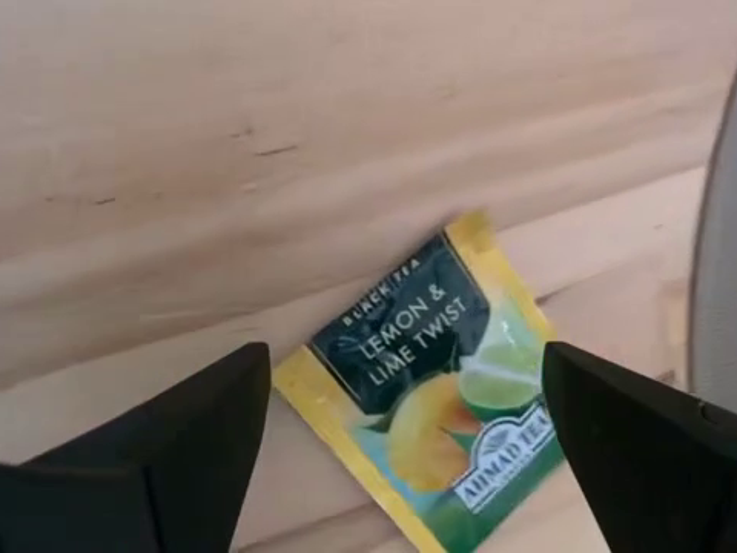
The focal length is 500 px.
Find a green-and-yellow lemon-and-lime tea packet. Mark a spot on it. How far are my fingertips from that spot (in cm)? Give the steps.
Where the fingertips would meet: at (411, 367), depth ≈ 11.0 cm
Green-and-yellow lemon-and-lime tea packet: at (410, 383), depth ≈ 12.4 cm
Forward = object depth − fingertip depth = 12.4 − 11.0 = 1.4 cm
Right of the fingertips ≈ 0.1 cm
Down from the fingertips ≈ 0.6 cm
Straight-line distance = √(forward² + right² + down²) = √(1.4² + 0.1² + 0.6²) = 1.5 cm
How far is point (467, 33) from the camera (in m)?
0.12
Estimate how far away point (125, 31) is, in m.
0.10
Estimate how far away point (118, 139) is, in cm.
10.0
